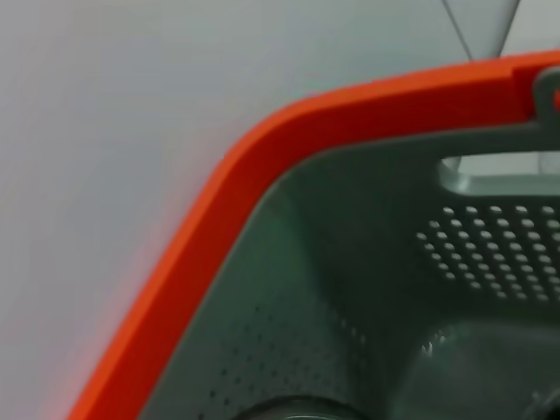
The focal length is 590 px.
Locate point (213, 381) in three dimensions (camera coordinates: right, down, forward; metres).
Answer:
(-0.028, 0.072, 0.246)

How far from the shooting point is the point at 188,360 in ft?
0.771

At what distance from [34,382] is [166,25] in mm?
142

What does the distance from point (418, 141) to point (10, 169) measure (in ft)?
0.474

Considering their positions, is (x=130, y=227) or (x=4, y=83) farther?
(x=130, y=227)

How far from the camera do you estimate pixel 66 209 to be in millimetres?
209

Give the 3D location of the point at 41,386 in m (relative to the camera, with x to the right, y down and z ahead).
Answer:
(-0.083, 0.062, 0.207)

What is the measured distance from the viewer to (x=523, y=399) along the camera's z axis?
307 mm

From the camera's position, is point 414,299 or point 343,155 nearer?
point 343,155

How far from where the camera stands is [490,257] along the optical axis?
0.913ft

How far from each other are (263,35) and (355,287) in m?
0.131

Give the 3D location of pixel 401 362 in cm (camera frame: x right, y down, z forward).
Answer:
(7.0, 8.9, 34.3)

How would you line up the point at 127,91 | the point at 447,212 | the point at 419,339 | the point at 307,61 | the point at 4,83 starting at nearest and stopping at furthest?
the point at 4,83 < the point at 127,91 < the point at 447,212 < the point at 307,61 < the point at 419,339

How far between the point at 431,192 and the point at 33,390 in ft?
0.559

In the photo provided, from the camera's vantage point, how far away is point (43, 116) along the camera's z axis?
200mm

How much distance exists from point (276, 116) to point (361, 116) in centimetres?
3.6

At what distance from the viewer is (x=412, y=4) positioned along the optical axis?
1.210ft

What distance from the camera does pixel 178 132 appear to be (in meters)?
0.242

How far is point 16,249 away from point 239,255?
0.086 meters

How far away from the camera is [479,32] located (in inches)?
17.28

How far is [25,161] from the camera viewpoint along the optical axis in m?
0.197

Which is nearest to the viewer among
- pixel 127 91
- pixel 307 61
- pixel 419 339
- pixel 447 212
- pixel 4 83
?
pixel 4 83

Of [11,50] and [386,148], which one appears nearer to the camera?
[11,50]
